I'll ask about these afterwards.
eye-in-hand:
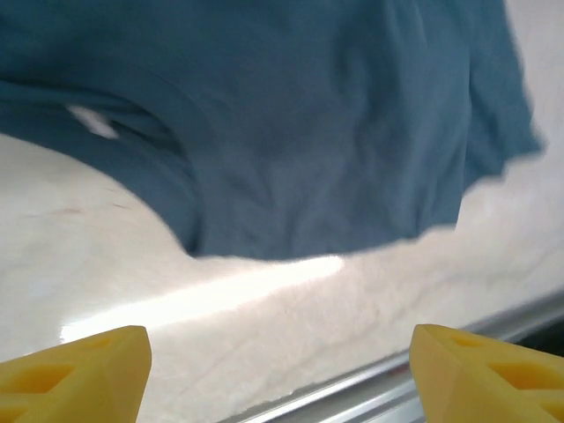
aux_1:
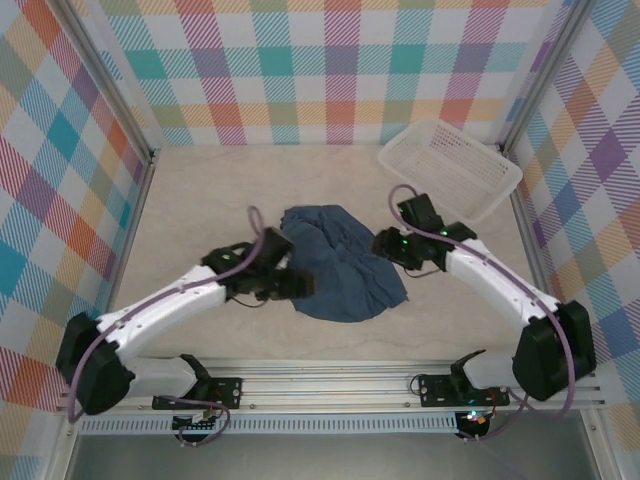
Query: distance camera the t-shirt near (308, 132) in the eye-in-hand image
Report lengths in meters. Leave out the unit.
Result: 0.211
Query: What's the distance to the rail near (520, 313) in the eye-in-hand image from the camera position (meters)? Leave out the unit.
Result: 0.320
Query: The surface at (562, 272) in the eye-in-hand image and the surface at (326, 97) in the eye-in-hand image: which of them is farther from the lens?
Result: surface at (562, 272) in the eye-in-hand image
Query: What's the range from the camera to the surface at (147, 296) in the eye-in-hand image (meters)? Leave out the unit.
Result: 0.193
